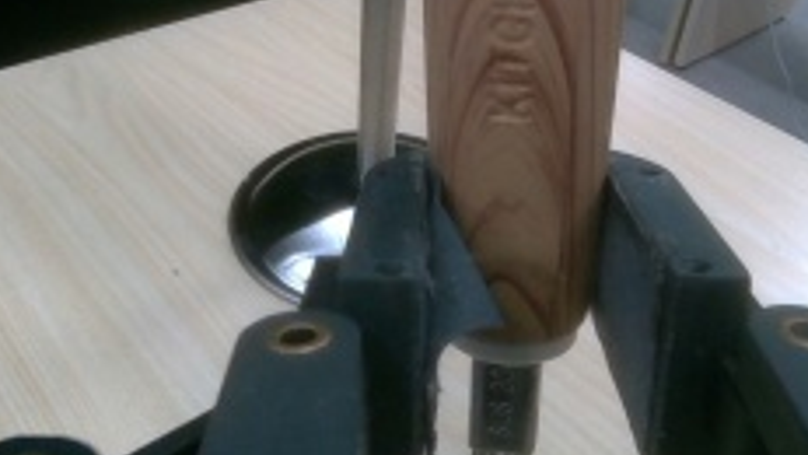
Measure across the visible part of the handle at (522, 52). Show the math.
Real span ≈ 1.9 cm
Edges: (428, 52), (617, 52)
Span in the image = 617 − 428 = 189 px
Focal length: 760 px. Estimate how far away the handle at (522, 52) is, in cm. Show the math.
Distance = focal length × real span / span in the image = 760 × 1.9 / 189 = 7.6 cm
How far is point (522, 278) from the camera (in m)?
0.08
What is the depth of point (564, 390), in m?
0.33
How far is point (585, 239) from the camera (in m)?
0.08
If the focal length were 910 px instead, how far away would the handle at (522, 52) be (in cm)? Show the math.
Distance = focal length × real span / span in the image = 910 × 1.9 / 189 = 9.1 cm
